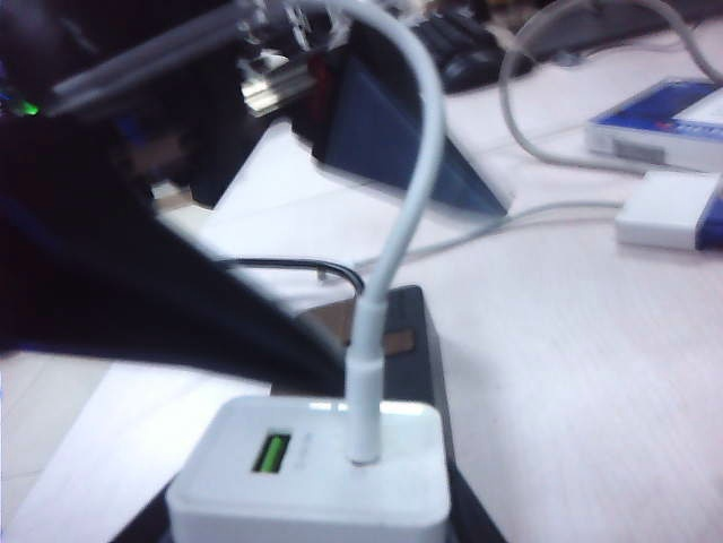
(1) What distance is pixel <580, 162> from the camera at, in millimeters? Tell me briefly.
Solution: Estimated at 375 mm.
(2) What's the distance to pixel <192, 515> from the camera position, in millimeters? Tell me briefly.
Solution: The camera is 78 mm from pixel <192, 515>.
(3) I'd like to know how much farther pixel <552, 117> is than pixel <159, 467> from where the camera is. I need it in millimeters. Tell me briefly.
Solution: Looks like 226 mm.
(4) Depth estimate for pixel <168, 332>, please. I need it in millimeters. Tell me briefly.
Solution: I'd estimate 92 mm.
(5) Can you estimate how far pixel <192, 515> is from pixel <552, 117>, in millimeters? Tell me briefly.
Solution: That's roughly 476 mm.
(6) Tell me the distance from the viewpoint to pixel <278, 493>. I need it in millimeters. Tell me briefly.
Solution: Looks like 81 mm.
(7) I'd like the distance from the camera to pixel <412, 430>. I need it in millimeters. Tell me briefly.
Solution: 94 mm, roughly.
